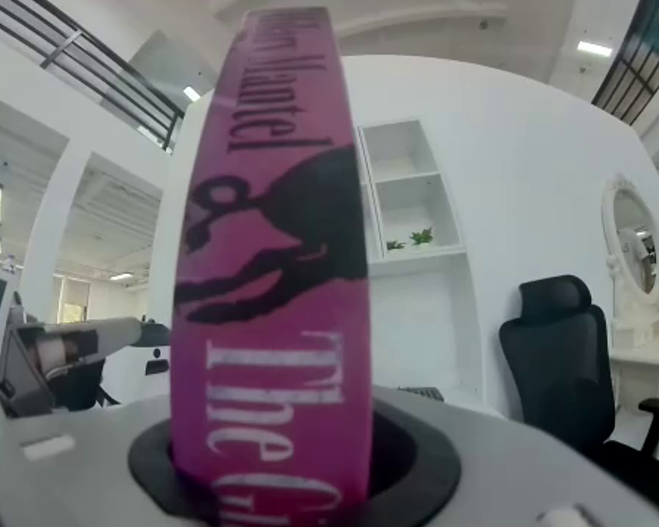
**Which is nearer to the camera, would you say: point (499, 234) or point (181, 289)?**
point (181, 289)

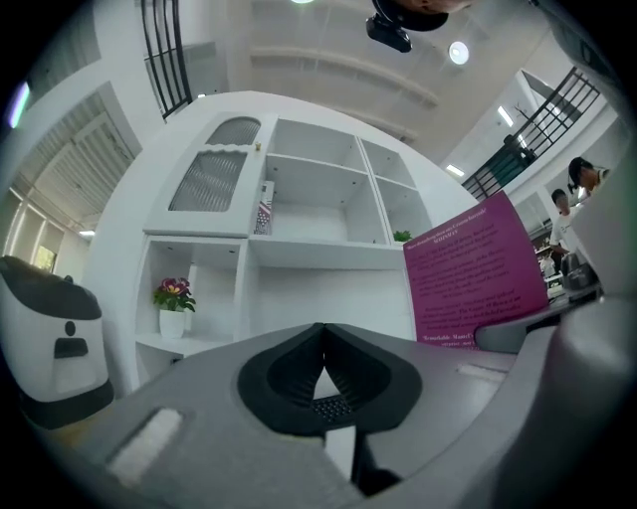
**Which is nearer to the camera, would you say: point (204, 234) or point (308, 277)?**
point (204, 234)

